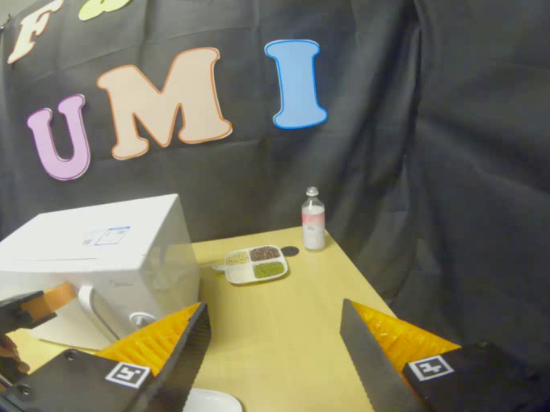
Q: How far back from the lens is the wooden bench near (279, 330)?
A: 43.7 cm.
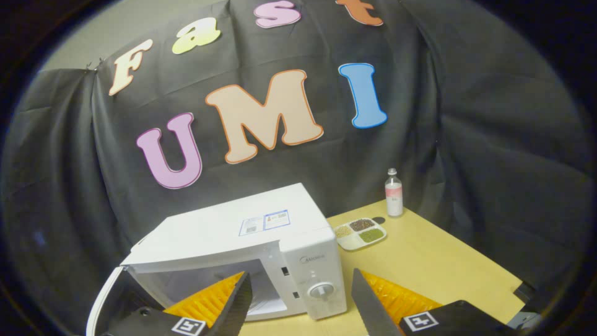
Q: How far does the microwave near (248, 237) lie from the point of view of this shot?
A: 29.0 cm.
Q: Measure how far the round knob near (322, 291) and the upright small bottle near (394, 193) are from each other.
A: 48.2 cm.
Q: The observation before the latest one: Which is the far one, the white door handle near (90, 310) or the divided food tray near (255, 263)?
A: The divided food tray.
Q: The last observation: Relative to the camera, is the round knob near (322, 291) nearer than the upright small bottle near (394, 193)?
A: Yes.
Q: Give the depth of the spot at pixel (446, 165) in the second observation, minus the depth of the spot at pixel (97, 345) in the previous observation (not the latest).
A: 42.2 cm.
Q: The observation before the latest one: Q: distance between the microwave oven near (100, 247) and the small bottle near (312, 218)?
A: 48.9 cm.
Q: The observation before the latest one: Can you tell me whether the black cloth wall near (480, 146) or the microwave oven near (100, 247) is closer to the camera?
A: The microwave oven.
